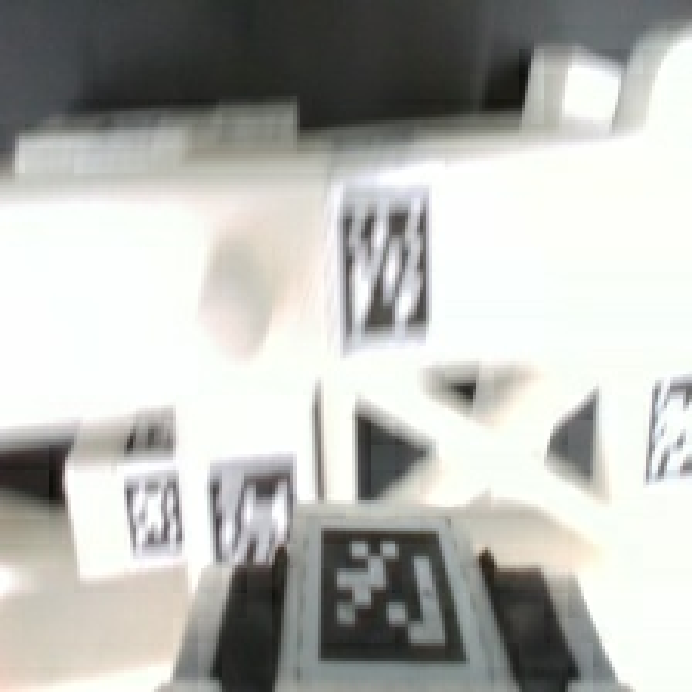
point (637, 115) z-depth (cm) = 11.5
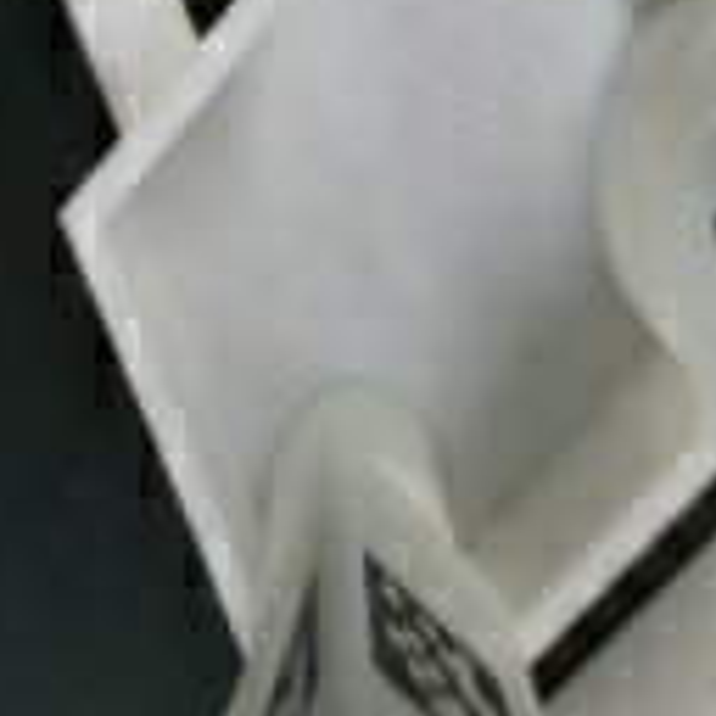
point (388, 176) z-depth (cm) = 15.4
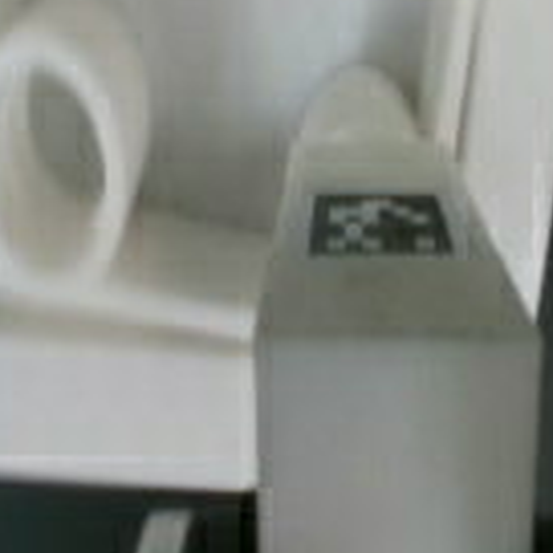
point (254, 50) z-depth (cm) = 17.2
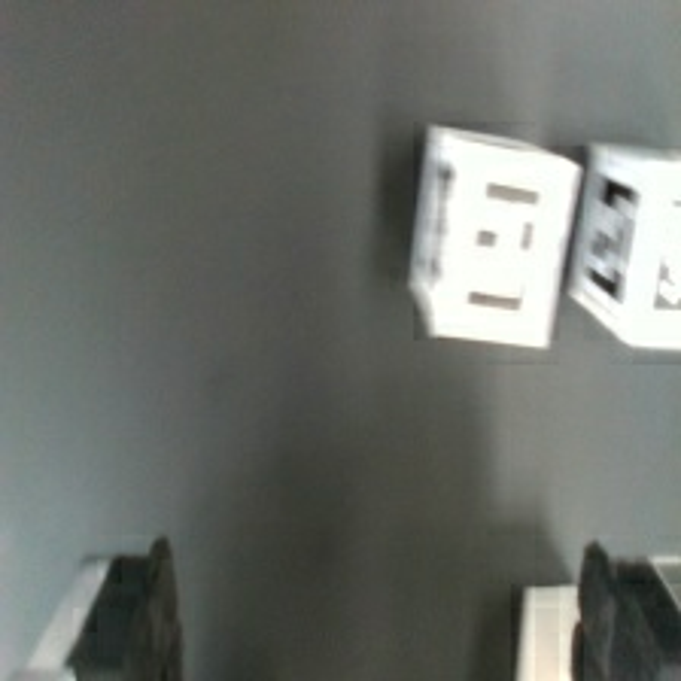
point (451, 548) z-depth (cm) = 18.3
